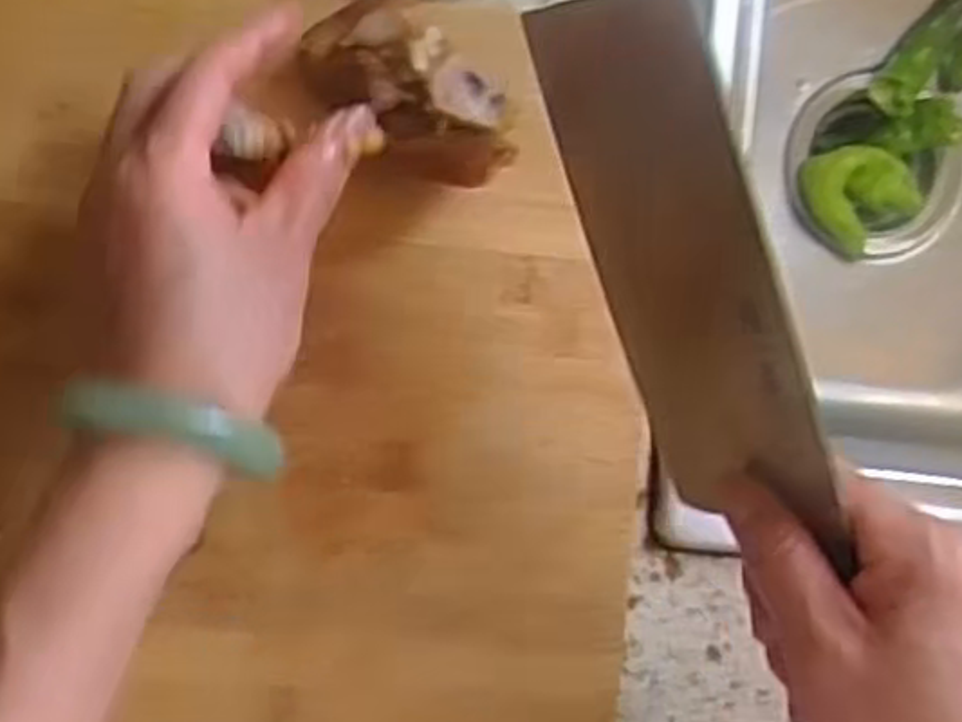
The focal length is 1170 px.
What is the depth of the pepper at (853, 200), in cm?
70.6
